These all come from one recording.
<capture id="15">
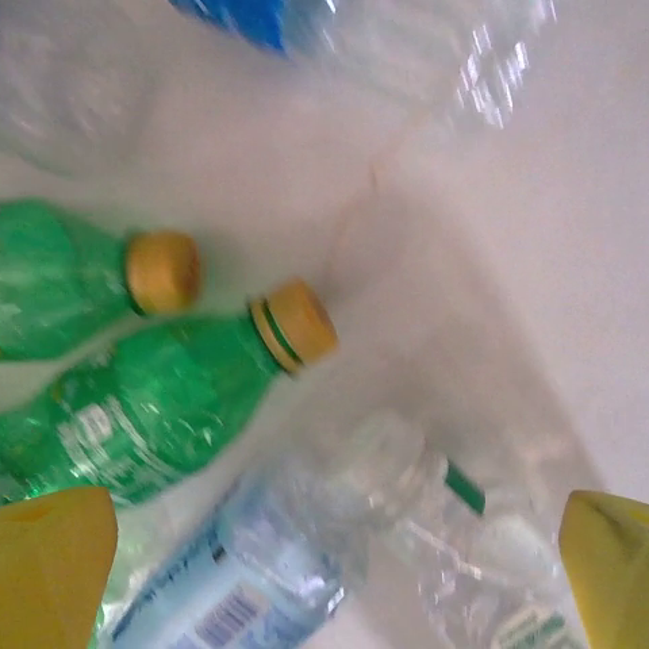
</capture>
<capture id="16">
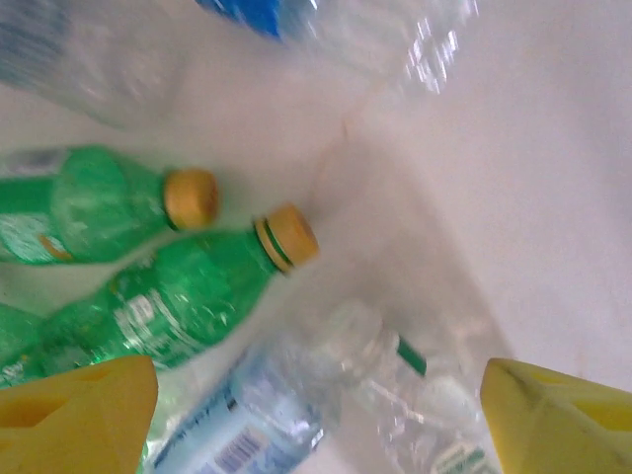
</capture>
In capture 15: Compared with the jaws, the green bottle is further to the left in the image.
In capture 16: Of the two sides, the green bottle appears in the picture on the left.
